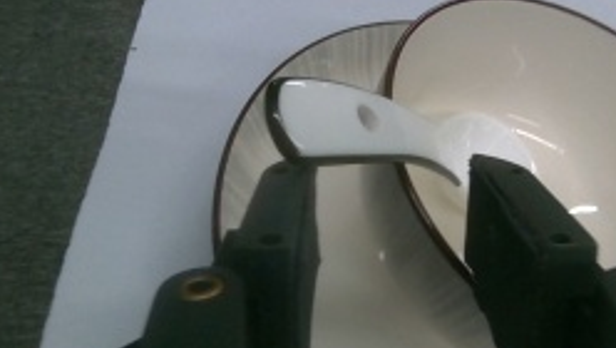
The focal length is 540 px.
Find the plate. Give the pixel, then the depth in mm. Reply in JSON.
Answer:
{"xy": [339, 53], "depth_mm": 200}

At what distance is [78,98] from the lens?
0.98 metres

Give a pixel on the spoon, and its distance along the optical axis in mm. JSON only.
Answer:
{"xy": [373, 132], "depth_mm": 112}

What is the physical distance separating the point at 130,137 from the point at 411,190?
12.8 centimetres

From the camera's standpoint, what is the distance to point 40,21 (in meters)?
1.05

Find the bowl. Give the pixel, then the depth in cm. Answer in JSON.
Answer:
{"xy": [612, 152], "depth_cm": 18.2}

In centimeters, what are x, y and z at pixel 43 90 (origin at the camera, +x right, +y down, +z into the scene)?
(-46.4, -14.7, 97.3)

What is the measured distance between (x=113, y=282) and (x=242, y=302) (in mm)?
118

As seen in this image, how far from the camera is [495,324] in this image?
8.8 centimetres

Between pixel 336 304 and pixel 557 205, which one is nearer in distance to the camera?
pixel 557 205

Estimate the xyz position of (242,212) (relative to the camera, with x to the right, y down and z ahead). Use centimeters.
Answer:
(-1.9, 1.1, 16.3)

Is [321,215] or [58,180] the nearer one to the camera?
[321,215]

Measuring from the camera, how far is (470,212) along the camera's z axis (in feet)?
0.33

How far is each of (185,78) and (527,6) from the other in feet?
0.42

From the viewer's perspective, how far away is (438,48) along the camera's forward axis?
0.16 m

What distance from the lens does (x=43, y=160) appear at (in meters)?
0.91

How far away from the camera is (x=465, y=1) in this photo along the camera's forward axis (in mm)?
157

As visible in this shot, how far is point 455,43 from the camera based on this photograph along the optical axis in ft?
0.54

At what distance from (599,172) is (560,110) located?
2.6cm

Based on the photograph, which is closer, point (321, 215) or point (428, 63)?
point (428, 63)
